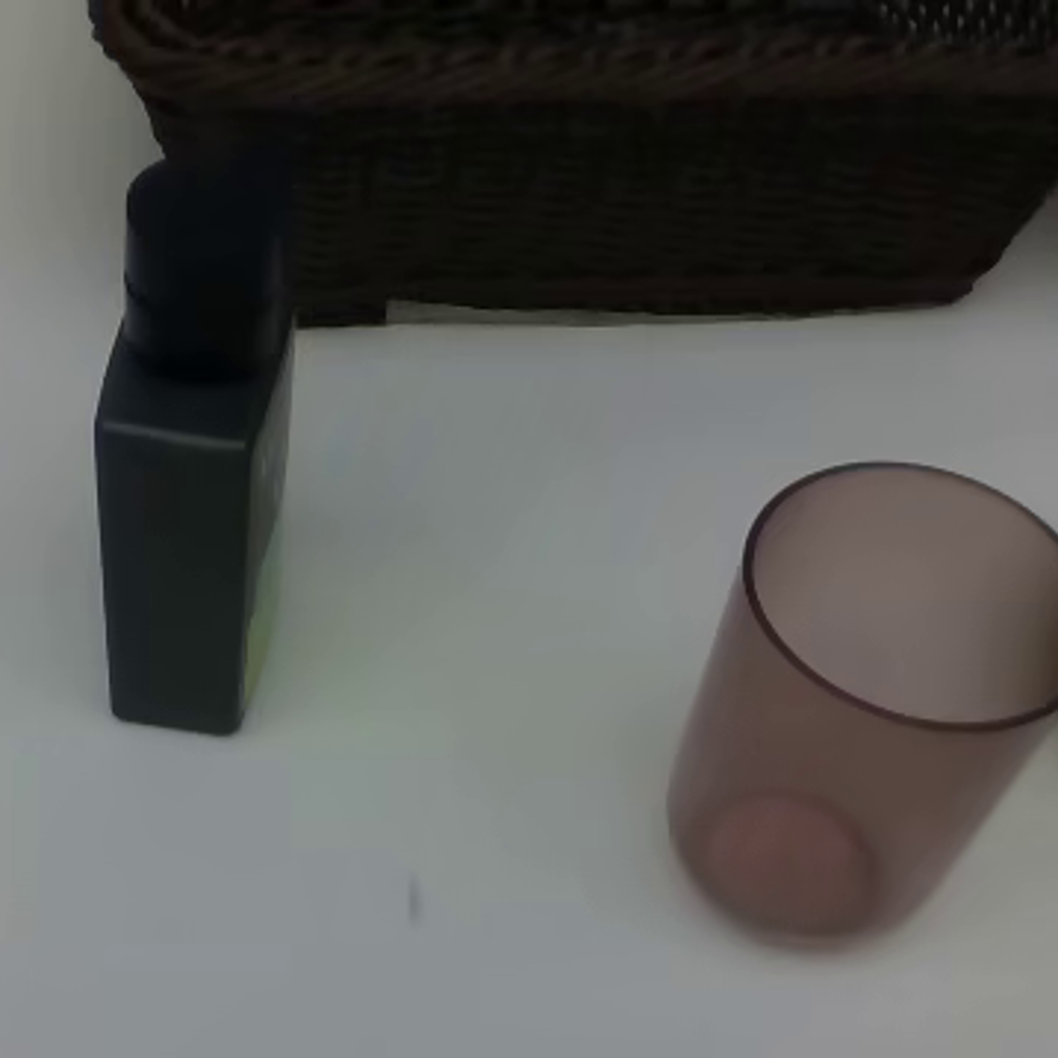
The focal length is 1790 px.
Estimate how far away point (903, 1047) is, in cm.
39.9
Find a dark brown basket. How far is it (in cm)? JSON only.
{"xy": [505, 154], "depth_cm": 48.7}
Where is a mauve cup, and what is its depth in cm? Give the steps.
Position in the image: (912, 620)
Opposite edges: (706, 891), (999, 496)
Span in pixels = √((999 - 706)² + (891 - 496)²) = 492 px
Physical span ≈ 10.7 cm
Distance from the camera = focal length × physical span / span in pixels = 1790 × 10.7 / 492 = 38.9 cm
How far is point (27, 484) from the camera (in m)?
0.504
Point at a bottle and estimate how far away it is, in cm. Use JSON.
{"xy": [195, 390], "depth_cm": 36.9}
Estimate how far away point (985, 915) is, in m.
0.422
